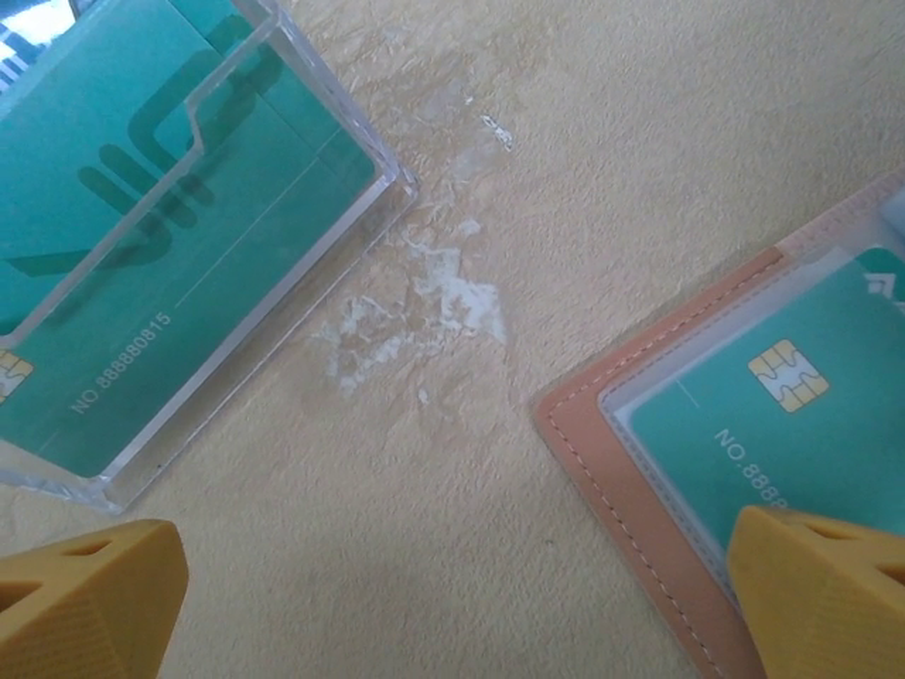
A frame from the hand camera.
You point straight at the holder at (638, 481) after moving 3.6 centimeters to the right and 0.1 centimeters up.
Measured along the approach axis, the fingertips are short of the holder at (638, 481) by 1.3 centimeters.
